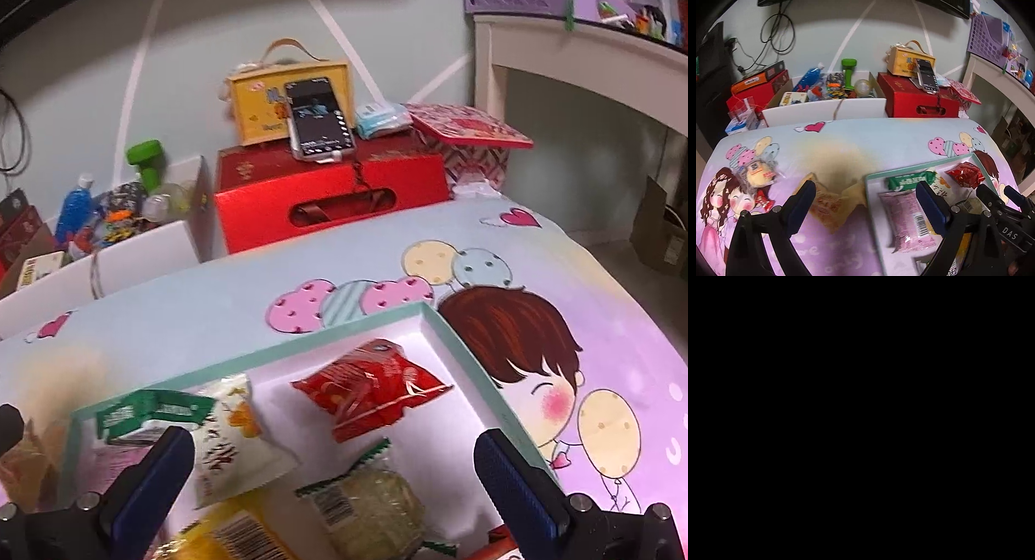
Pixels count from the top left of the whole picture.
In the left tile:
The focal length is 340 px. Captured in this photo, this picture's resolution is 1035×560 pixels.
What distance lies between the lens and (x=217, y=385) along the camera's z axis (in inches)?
8.71

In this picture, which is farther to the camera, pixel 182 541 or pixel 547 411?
pixel 547 411

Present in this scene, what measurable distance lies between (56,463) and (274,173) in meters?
0.421

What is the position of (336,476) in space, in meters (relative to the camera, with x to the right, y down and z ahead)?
(-0.003, 0.115, 0.174)

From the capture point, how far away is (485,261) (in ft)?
1.012

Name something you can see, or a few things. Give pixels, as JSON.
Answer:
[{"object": "white shelf", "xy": [600, 63]}]

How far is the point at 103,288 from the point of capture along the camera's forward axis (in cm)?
37.5

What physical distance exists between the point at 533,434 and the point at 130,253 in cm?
46.1

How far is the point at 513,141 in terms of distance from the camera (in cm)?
49.8

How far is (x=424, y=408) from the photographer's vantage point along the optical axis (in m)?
0.207

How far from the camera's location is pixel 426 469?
17.3 cm

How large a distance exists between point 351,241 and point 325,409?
20.9 centimetres

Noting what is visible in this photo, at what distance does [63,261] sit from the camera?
0.449m

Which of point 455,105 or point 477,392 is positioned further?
point 455,105

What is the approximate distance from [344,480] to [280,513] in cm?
4.5

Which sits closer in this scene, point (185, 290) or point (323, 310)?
point (323, 310)

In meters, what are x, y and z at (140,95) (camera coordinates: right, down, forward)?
(-0.385, -0.381, 0.503)

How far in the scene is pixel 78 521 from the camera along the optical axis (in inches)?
1.67
